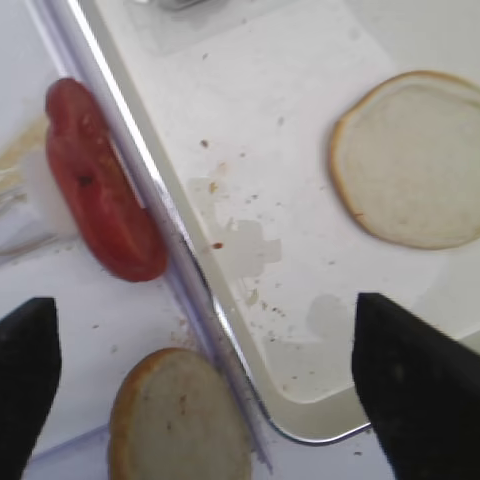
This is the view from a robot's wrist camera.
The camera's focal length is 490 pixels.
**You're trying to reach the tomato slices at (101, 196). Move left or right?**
Left for the tomato slices at (101, 196).

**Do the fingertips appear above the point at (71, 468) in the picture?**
Yes.

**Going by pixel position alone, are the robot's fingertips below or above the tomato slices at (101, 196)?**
In the image, the robot's fingertips are below the tomato slices at (101, 196).

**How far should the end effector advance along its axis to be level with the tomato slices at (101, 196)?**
About 3.3 inches.

